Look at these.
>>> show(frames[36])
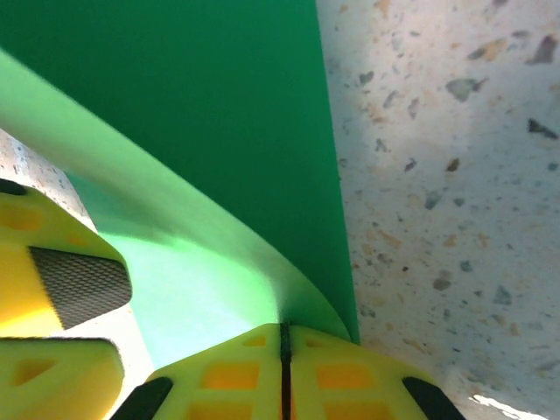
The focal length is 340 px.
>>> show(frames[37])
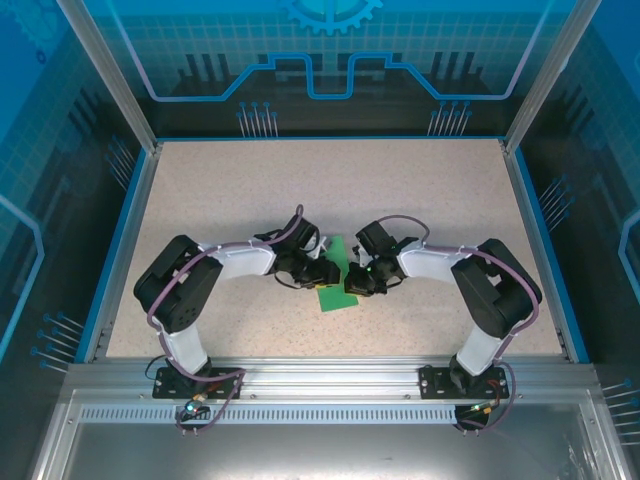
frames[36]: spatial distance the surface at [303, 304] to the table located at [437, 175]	0.043 m
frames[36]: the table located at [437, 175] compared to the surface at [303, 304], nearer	The table located at [437, 175]
